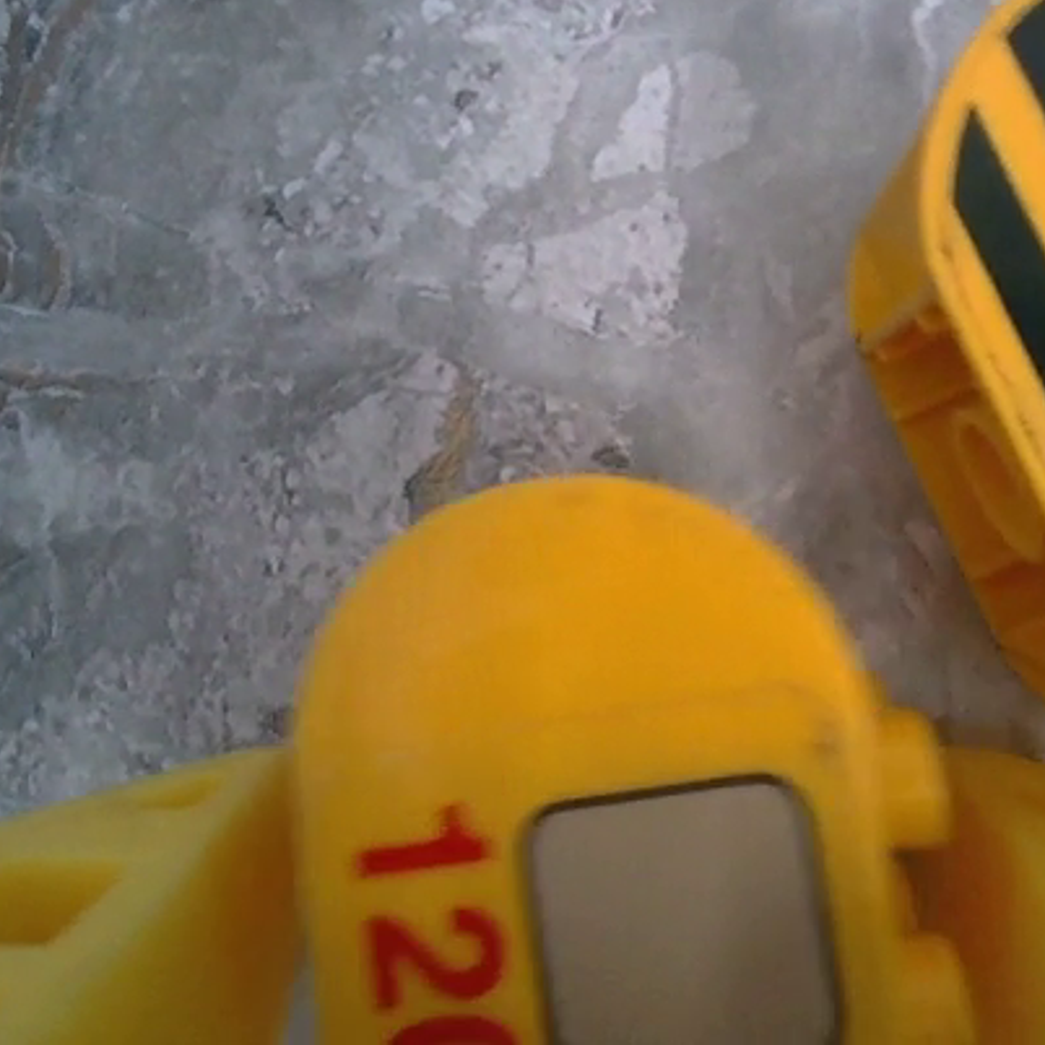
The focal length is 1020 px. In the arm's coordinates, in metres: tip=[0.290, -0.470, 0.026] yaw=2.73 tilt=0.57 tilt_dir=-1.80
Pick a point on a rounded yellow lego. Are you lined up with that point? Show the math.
Rounded yellow lego: pixel (586, 708)
Going straight down, the gripper lands at: (611, 806)
Error right in the image ≈ 0.002 m
Error up in the image ≈ 0.013 m
Image right, in the arm's axes = (cos(yaw), sin(yaw)) = (cos(2.73), sin(2.73)) = (-0.916, 0.400)
Image up, in the arm's axes = (-sin(yaw), cos(yaw)) = (-0.400, -0.916)
Move = error right × image right + error up × image up = 0.002 × (-0.916, 0.400) + 0.013 × (-0.400, -0.916) = (-0.007, -0.011) m
New position = tip + move = (0.290, -0.470) + (-0.007, -0.011) = (0.283, -0.481) m
Distance to move = √((-0.007)² + (-0.011)²) = 0.013 m
Lined up (within 0.02 m)? 0.013 < 0.02, so yes
